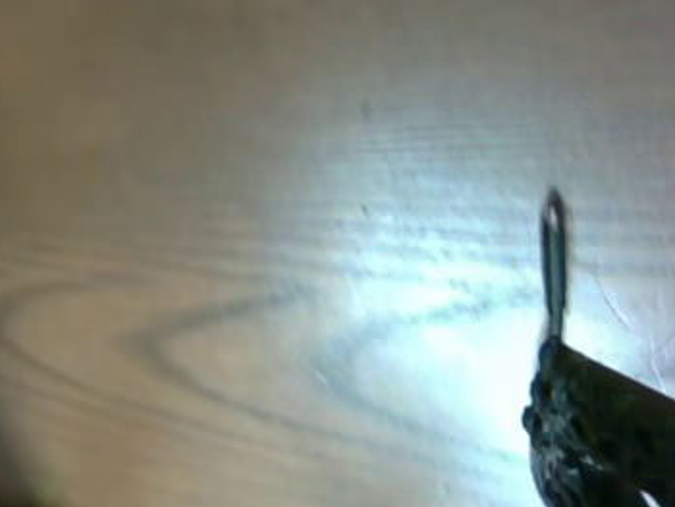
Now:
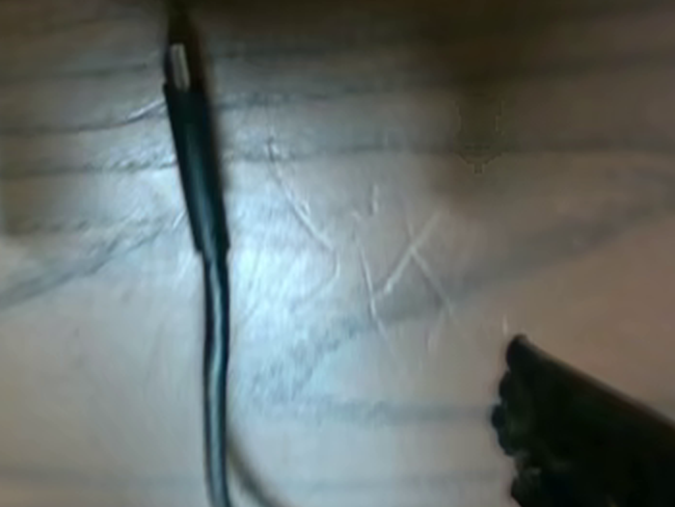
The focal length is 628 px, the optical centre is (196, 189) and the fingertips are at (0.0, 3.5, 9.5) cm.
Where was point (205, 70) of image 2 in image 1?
[567, 224]
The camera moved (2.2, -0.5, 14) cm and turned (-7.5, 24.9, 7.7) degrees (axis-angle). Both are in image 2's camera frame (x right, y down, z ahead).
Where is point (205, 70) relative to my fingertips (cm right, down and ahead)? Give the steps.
Match in image 1: (567, 224)
Lens distortion: small
With the camera's turn undone = (567, 224) rotated by (7.5, -24.9, -7.7) degrees = (256, 115)
Shift in x = 256 − 205 = 51 px
Pixels from centre = 256 − 196 = 60 px
Depth = (focal length × move right − pixels from centre × move ahead) / shift = (628 × 2.2 − 60 × 14) / 51 = (1381.6 − 840) / 51 = 541.6 / 51 = 10.6 cm
Right of the camera = (x − centre x) × depth / focal length = (205 − 196) × 10.6 / 628 = 0.2 cm
Down from the camera = (y − centre y) × depth / focal length = (70 − 189) × 10.6 / 628 = -2.0 cm
Offset = (right, down, depth) − fingertips = (0.2, -2.0, 10.6) − (0.0, 3.5, 9.5) = (0.2, -5.5, 1.1) cm
Between the fingers? no
